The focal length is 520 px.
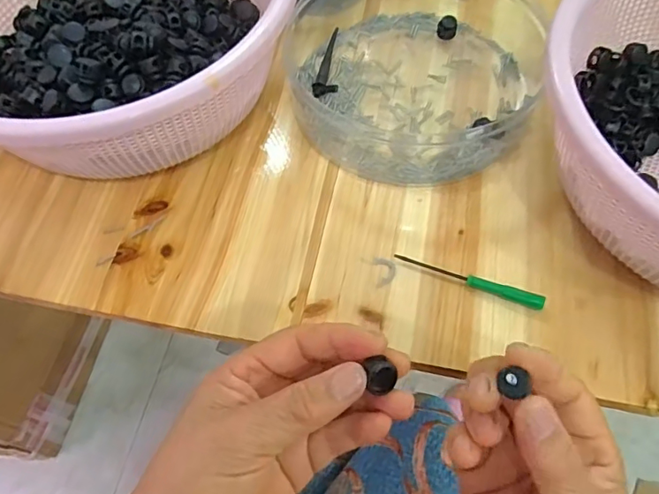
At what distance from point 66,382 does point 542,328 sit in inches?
38.98

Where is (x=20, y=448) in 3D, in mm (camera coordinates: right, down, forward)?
(-549, 359, 924)

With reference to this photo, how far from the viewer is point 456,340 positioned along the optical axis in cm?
32.6

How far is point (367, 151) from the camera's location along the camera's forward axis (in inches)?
15.79

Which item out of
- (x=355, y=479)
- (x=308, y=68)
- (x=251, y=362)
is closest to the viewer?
(x=251, y=362)

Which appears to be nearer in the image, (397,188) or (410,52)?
(397,188)

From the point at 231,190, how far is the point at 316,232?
2.97 inches

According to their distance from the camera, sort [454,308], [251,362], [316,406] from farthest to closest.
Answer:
[454,308], [251,362], [316,406]

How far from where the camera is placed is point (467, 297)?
0.34 meters

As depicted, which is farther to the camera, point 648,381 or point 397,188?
point 397,188

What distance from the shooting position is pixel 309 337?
0.25m

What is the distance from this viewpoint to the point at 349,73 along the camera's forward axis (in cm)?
43.8

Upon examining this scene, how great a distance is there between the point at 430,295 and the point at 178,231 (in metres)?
0.18

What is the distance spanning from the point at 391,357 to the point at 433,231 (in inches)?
5.64

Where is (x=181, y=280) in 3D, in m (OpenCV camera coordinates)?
(-0.101, 0.023, 0.356)

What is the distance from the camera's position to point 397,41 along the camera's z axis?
46.2 centimetres

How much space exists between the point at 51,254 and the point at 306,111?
0.22 metres

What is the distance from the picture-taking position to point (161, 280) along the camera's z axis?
1.172ft

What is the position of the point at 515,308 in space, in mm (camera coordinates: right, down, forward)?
(120, 40, 335)

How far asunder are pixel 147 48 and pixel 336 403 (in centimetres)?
28.2

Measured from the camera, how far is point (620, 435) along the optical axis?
1016mm

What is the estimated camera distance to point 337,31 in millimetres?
464

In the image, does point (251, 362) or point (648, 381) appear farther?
point (648, 381)
